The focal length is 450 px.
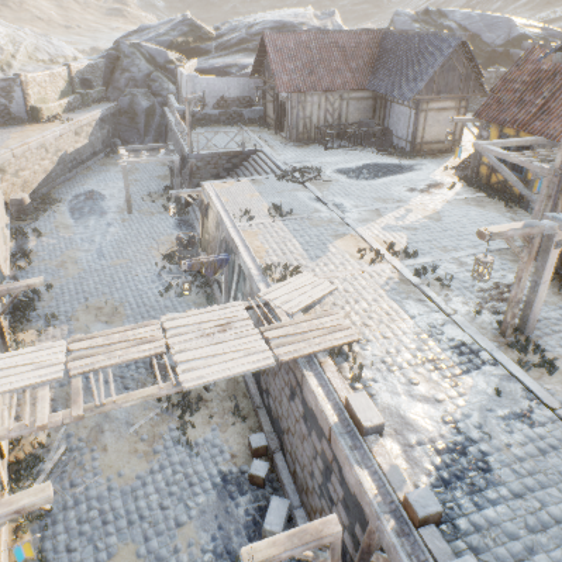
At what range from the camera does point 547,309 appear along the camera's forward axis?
12.3 m

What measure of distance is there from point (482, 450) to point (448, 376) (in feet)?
5.76

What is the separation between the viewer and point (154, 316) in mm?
16910

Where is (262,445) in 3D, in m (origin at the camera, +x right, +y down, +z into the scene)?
(-0.50, 4.04, 12.04)

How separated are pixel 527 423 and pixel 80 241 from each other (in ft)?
64.4

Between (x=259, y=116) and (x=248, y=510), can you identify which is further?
(x=259, y=116)

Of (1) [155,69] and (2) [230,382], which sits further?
(1) [155,69]

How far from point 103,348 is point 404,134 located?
19925 mm

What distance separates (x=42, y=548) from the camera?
10.2 meters

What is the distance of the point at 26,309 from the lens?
16.7m

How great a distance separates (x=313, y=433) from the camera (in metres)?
10.2

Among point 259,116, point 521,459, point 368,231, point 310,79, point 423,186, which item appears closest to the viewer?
point 521,459

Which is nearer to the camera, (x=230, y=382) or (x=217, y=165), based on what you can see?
(x=230, y=382)

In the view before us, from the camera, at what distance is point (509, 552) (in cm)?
727

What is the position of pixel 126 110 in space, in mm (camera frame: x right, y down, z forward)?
(-12498, -13751, 34122)

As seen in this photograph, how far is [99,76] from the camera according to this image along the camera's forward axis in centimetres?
3729

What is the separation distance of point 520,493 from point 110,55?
40.1 meters

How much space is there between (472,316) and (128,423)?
9.61 m

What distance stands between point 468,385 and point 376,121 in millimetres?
20222

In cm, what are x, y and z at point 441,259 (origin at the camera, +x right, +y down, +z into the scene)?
(498, -75, 1438)

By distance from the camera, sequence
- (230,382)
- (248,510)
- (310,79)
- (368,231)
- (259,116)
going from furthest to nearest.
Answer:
(259,116)
(310,79)
(368,231)
(230,382)
(248,510)

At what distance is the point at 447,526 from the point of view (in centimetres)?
753

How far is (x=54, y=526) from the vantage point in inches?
417
